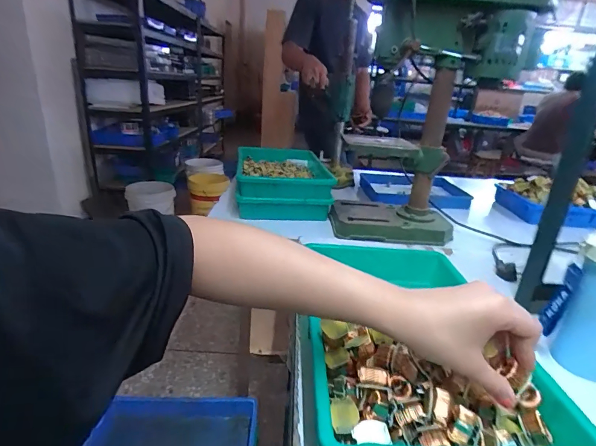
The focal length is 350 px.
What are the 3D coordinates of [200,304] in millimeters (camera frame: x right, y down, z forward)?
(-463, 389, 1686)

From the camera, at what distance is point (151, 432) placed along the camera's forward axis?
2.776 ft

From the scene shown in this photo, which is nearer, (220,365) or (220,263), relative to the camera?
(220,263)

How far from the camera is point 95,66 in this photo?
84.64 inches

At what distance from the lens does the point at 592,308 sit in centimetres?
43.6

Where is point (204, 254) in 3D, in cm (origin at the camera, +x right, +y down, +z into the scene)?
(-8.2, 2.8, 31.3)

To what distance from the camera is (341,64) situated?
1.164 meters

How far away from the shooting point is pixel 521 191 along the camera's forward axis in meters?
1.111

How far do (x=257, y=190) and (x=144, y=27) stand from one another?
2.046 meters

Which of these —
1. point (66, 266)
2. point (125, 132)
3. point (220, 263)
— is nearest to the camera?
point (66, 266)

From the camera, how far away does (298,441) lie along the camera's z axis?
0.341 metres

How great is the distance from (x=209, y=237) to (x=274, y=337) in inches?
27.76

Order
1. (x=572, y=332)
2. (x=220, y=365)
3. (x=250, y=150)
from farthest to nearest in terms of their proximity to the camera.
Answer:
(x=220, y=365) > (x=250, y=150) > (x=572, y=332)

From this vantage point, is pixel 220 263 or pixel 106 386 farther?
pixel 220 263

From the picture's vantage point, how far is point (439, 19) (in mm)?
723

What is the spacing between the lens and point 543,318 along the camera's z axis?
1.545 ft

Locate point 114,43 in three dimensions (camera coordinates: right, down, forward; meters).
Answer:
(-1.143, -1.117, 2.206)

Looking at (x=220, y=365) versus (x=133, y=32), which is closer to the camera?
(x=220, y=365)

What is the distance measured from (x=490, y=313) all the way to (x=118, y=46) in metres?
2.588

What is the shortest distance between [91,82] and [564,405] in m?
2.642

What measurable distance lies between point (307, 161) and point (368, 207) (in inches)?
14.25

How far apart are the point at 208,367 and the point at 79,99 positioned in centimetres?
182.7

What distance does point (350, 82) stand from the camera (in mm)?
1090
